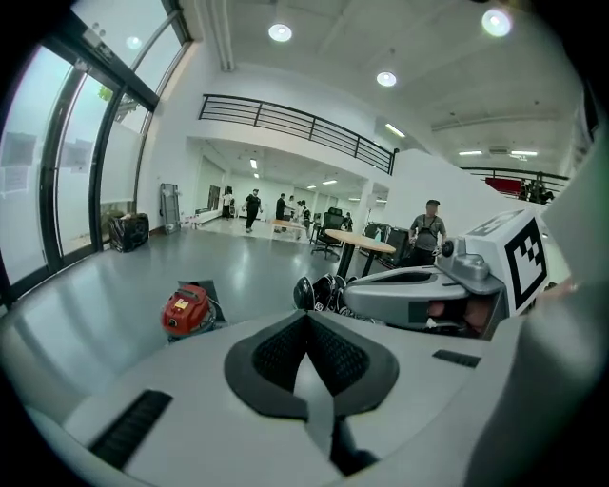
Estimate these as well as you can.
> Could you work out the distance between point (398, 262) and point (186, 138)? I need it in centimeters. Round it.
~630 centimeters.
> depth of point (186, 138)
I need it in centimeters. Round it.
~265 centimeters.
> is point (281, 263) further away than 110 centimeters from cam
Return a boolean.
True
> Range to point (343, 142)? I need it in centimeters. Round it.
~385 centimeters.
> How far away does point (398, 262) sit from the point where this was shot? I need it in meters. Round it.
~3.21 meters.
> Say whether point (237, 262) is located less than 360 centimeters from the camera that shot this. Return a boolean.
True
